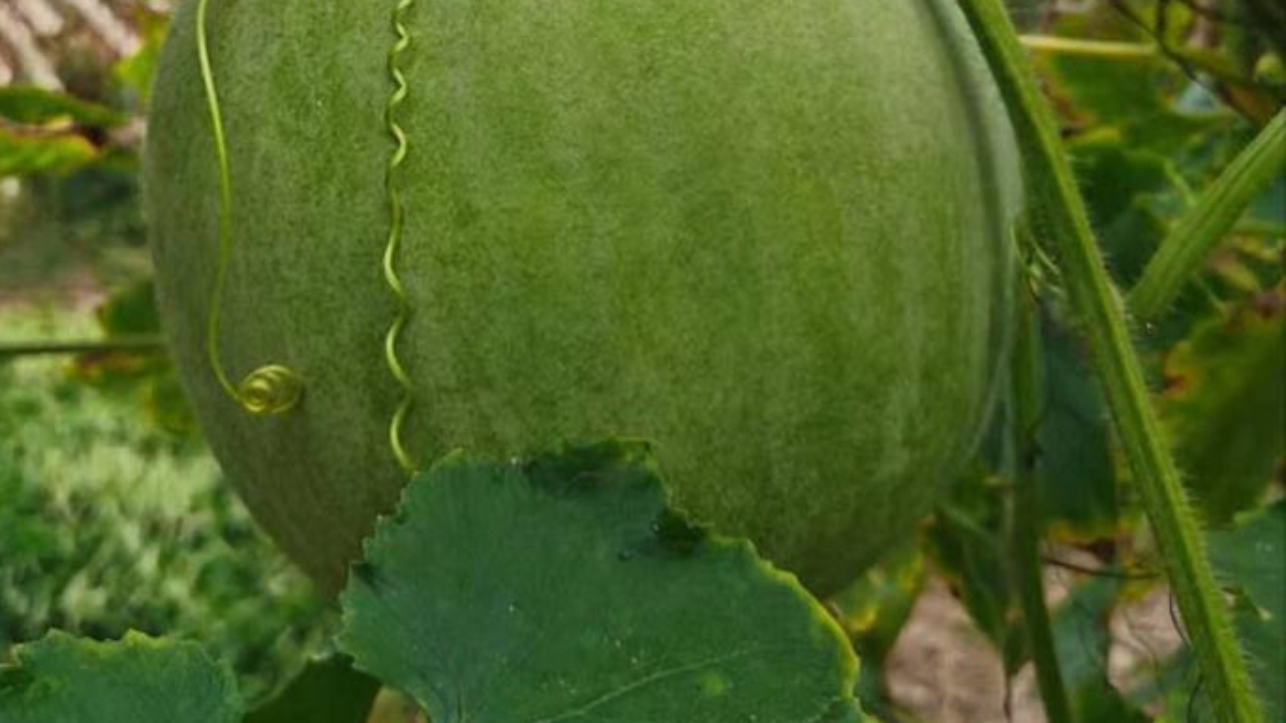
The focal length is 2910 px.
The green winter melon at [597, 179] from the thin green tendril at [395, 117], distance? Answer: 0.056 m
The point at [956, 74] from the point at [224, 106], distance? Answer: 0.203 m
The point at [376, 457] from the point at [913, 153], distance? Answer: 0.165 m
Tell me the distance from the viewpoint to the green winter melon at [597, 179]. Answer: 0.749 m
Are the camera and the point at [956, 74] separated by more than 0.3 m? Reply YES or NO. Answer: YES
So how far away from us is the thin green tendril at [395, 117] in this picture? Answer: 0.759 m
distance camera the point at [913, 153] Answer: 0.783 m
